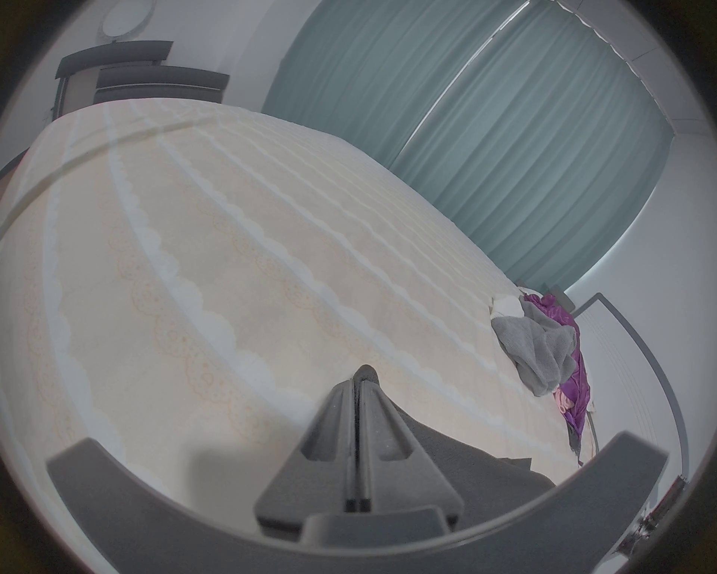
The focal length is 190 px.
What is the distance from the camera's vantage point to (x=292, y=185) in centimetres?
23.8

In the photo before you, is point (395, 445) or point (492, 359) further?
point (492, 359)

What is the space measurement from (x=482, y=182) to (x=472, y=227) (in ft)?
1.085

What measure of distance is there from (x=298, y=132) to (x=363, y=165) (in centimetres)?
26.9

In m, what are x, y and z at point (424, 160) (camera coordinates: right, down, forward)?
(0.472, -0.899, 1.188)

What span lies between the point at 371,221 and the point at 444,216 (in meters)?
0.860

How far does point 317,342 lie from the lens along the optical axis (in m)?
0.114

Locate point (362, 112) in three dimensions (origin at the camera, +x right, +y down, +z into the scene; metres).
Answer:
(0.033, -1.344, 1.176)

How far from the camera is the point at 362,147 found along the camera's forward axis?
1.310m

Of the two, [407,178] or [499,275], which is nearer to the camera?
[499,275]

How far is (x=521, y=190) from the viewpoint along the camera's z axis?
985mm

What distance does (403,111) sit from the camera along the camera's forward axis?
3.516ft

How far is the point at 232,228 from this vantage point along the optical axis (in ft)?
0.441

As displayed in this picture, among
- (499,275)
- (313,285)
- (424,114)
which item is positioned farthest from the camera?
(424,114)

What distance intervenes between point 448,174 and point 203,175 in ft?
4.763

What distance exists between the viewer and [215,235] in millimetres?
121

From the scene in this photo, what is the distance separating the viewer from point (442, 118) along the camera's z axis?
3.268 ft

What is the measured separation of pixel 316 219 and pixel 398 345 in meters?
0.157

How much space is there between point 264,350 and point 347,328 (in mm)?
58

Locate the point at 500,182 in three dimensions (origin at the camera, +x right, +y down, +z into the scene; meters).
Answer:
(0.974, -0.708, 1.031)

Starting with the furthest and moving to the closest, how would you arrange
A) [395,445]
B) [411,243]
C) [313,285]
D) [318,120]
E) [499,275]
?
[318,120], [499,275], [411,243], [313,285], [395,445]

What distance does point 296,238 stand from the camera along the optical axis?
0.168 metres

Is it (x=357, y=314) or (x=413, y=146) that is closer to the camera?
(x=357, y=314)
